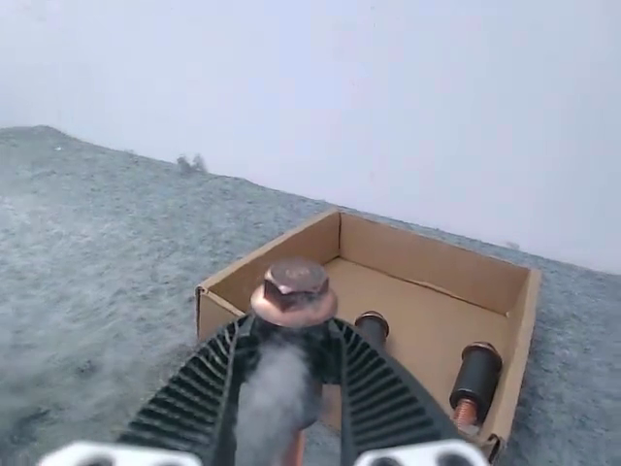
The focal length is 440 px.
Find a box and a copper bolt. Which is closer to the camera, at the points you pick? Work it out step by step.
Box: at (444, 296), depth ~ 30.8 cm
Copper bolt: at (294, 296), depth ~ 9.7 cm
Depths: 9.7 < 30.8
Closer to the camera: copper bolt
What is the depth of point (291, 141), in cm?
45.6
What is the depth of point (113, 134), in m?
0.55
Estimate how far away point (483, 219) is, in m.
0.40
